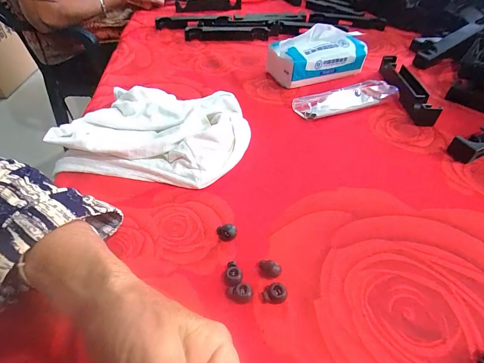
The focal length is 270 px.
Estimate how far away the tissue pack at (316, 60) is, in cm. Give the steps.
Edge pixels: (265, 66), (366, 44)
Actual size ≈ 18.6 cm
Size in the image = √((366 − 265)² + (66 − 44)²) = 103 px
Depth = focal length × actual size ÷ size in the image = 270 × 18.6 ÷ 103 = 48.8 cm
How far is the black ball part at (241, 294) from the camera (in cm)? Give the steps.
Edge pixels: (227, 292), (252, 292)
Actual size ≈ 2.0 cm
Size in the image = 252 − 227 = 25 px
Depth = focal length × actual size ÷ size in the image = 270 × 2.0 ÷ 25 = 21.6 cm
